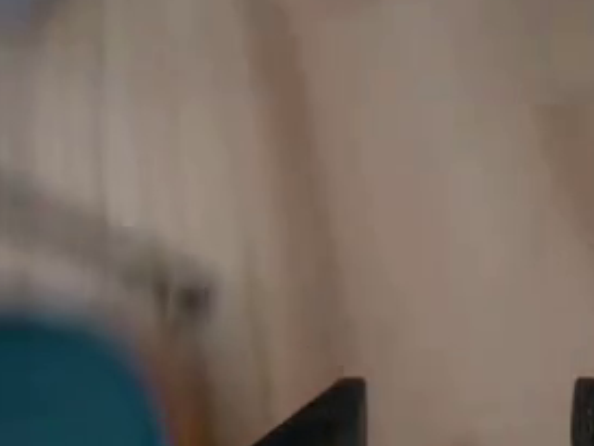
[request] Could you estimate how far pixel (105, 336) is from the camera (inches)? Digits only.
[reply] 10.6
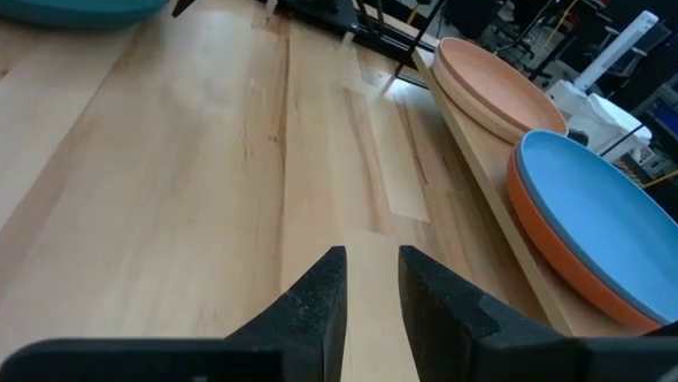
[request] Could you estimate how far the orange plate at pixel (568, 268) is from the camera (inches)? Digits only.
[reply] 9.7
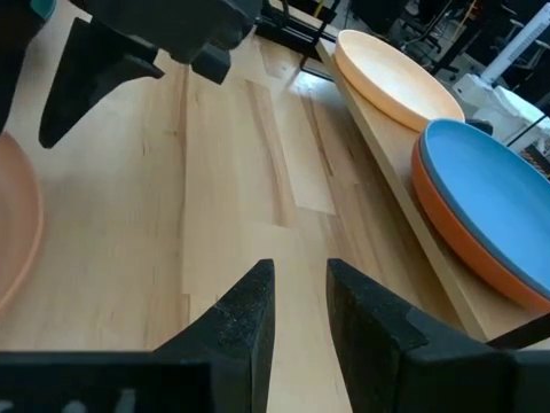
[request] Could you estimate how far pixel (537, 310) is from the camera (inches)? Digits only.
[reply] 9.8
